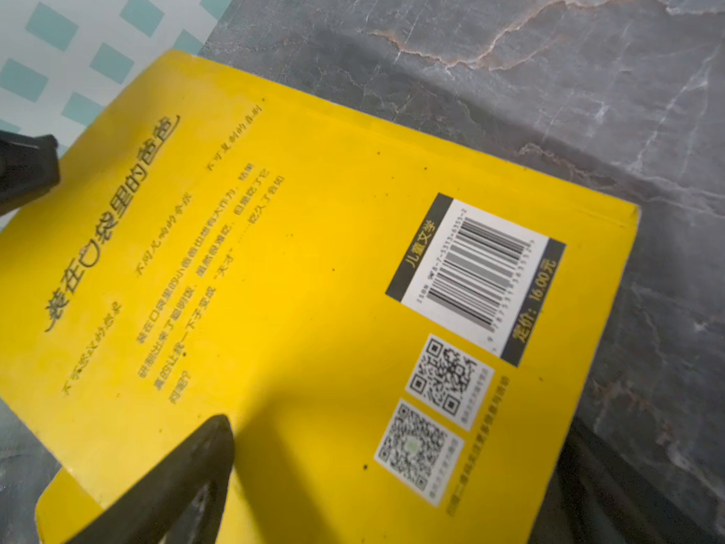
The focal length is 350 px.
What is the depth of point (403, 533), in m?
0.08
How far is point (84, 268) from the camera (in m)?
0.14
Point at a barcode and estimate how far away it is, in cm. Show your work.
Pixel: (476, 275)
Edge pixels: (459, 314), (496, 229)
Size in the image = √((496 - 459)² + (314 - 229)²) = 93 px
True size ≈ 2.5 cm
Distance from the camera = focal length · true size / size in the image = 350 · 2.5 / 93 = 9.4 cm
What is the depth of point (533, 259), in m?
0.10
